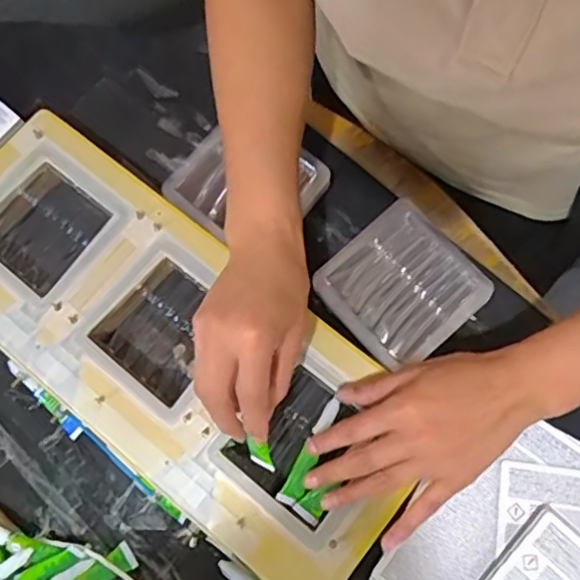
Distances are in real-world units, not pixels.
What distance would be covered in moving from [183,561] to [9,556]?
0.408 ft

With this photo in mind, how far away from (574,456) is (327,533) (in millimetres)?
197

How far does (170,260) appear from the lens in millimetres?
492

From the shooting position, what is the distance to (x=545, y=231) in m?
0.558

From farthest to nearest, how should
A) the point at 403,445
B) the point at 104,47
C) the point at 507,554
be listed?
the point at 104,47 → the point at 507,554 → the point at 403,445

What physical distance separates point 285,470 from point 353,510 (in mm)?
57

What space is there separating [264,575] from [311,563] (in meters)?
0.033

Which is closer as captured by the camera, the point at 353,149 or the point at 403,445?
the point at 403,445

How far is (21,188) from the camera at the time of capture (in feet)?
1.681

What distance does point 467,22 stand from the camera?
0.940 ft

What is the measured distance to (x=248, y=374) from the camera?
36.9 cm

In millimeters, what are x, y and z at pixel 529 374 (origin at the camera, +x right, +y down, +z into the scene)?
(153, 54, 393)

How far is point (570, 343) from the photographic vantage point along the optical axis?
39.0 centimetres

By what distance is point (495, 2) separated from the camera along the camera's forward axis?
10.76 inches

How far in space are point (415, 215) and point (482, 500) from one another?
0.223 m

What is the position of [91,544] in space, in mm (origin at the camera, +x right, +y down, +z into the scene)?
(-150, 193, 466)

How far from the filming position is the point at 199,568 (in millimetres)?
455

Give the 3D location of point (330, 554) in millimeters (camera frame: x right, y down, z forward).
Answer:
(28, 182, 424)

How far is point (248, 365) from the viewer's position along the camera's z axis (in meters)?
0.367

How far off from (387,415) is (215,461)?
0.131 m

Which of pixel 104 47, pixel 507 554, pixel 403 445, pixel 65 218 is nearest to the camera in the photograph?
pixel 403 445

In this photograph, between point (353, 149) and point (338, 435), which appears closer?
point (338, 435)

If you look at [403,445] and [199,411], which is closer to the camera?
[403,445]
